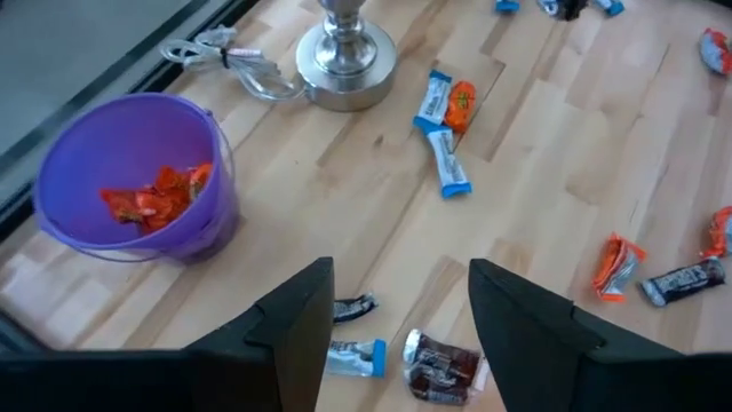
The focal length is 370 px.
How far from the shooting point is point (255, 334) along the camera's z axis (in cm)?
6.3

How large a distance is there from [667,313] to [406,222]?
27.9 centimetres

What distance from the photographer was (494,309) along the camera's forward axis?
0.290 feet

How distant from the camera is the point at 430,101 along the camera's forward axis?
451 millimetres

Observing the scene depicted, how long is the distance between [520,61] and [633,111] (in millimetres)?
155

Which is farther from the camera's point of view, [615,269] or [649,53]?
[649,53]

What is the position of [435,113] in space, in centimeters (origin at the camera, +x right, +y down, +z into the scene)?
(7.9, -11.4, 44.2)

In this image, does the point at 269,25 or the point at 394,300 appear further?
the point at 269,25

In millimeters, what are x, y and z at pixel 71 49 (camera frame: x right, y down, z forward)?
(-1362, -730, 1675)

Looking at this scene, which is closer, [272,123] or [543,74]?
[272,123]

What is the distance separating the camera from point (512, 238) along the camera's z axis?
40.1cm

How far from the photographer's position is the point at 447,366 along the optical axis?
13.35 inches

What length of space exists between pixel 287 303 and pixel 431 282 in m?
0.321

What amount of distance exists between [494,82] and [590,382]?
0.487m

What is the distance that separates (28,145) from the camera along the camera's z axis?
4.847 feet

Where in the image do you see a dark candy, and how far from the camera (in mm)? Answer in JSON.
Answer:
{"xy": [445, 367], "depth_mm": 338}

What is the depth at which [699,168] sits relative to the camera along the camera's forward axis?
0.437 metres

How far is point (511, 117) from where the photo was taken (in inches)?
18.23
